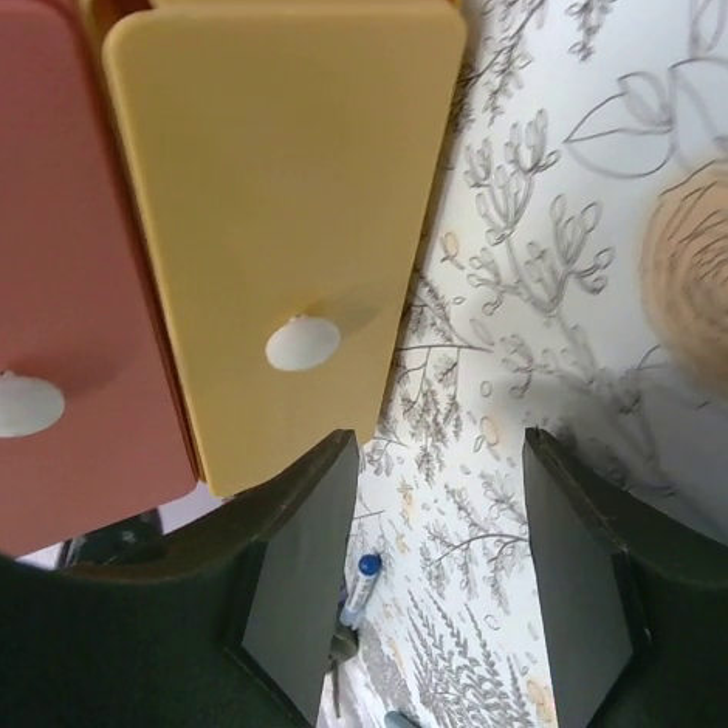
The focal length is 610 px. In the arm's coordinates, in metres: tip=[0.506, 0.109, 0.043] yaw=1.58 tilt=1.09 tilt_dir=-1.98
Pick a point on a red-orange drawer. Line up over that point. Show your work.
Red-orange drawer: pixel (50, 298)
Spot straight below the gripper: (522, 413)
Error right in the picture ≈ -0.046 m
Error up in the picture ≈ 0.036 m
Picture right, in the arm's axes = (cos(yaw), sin(yaw)) = (cos(1.58), sin(1.58)) = (-0.009, 1.000)
Picture up, in the arm's axes = (-sin(yaw), cos(yaw)) = (-1.000, -0.009)
Move = error right · picture right + error up · picture up = -0.046 · (-0.009, 1.000) + 0.036 · (-1.000, -0.009) = (-0.036, -0.046) m
Target = tip + move = (0.506, 0.109) + (-0.036, -0.046) = (0.470, 0.063) m
Distance to move = √((-0.036)² + (-0.046)²) = 0.058 m
Lined up before the move (within 0.02 m)? 0.058 ≥ 0.02, so no
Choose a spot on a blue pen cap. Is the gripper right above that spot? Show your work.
Blue pen cap: pixel (370, 564)
Spot straight below the gripper: (522, 413)
Error right in the picture ≈ -0.118 m
Error up in the picture ≈ -0.165 m
Picture right, in the arm's axes = (cos(yaw), sin(yaw)) = (cos(1.58), sin(1.58)) = (-0.009, 1.000)
Picture up, in the arm's axes = (-sin(yaw), cos(yaw)) = (-1.000, -0.009)
Move = error right · picture right + error up · picture up = -0.118 · (-0.009, 1.000) + (-0.165) · (-1.000, -0.009) = (0.166, -0.117) m
Target = tip + move = (0.506, 0.109) + (0.166, -0.117) = (0.672, -0.008) m
Distance to move = √(0.166² + (-0.117)²) = 0.203 m
Lined up (within 0.02 m)? 0.203 ≥ 0.02, so no
